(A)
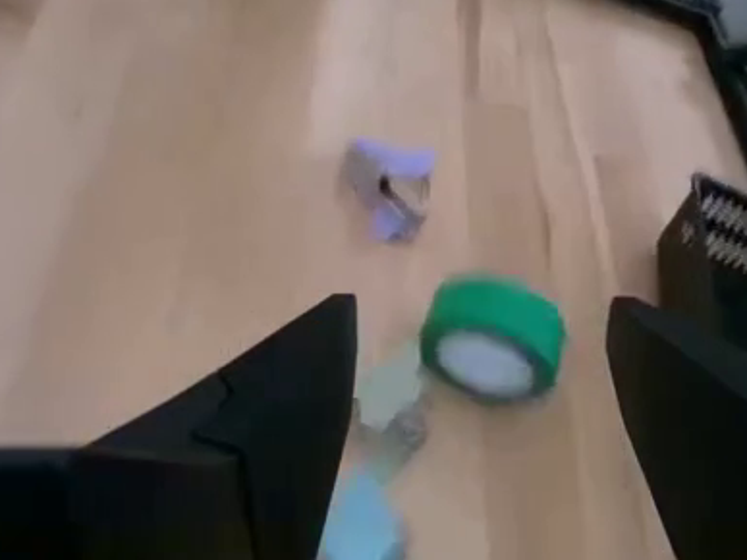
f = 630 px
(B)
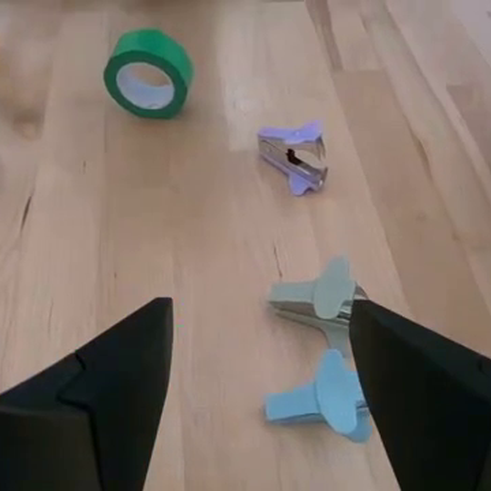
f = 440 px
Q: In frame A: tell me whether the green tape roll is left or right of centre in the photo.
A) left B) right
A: B)
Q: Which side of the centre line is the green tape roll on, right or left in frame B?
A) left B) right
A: A)
